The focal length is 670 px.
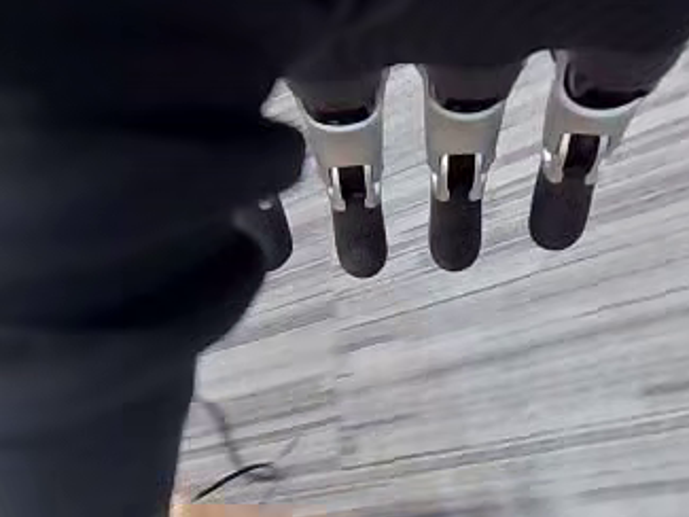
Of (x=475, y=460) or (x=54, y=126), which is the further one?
(x=475, y=460)

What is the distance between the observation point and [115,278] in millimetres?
59

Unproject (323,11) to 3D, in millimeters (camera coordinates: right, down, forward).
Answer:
(-2, -22, 63)

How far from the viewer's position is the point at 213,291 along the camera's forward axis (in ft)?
0.219

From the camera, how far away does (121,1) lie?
0.050 meters

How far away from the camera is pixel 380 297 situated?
0.888 meters

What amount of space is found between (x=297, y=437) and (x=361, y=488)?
4.93 inches

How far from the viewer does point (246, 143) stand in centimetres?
6.3

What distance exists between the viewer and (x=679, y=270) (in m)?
0.688

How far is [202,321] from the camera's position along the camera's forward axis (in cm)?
6.6

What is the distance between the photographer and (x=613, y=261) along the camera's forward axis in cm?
72.9

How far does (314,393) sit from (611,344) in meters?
0.393

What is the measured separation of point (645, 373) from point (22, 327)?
2.333 ft

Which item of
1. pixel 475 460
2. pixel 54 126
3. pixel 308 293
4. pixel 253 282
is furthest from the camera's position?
pixel 308 293

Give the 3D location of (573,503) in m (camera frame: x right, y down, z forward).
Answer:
(0.239, 0.255, 0.669)

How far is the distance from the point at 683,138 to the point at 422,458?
46.0cm

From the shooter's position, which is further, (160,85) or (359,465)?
(359,465)

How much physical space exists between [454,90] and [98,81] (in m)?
0.091

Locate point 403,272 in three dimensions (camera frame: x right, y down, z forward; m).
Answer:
(0.078, 0.019, 0.880)

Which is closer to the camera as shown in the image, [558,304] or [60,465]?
[60,465]

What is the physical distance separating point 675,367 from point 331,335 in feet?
1.421

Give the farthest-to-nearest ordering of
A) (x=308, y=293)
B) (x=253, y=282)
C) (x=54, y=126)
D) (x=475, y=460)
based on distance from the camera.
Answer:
(x=308, y=293) > (x=475, y=460) > (x=253, y=282) > (x=54, y=126)

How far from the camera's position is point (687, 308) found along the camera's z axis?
67.1cm
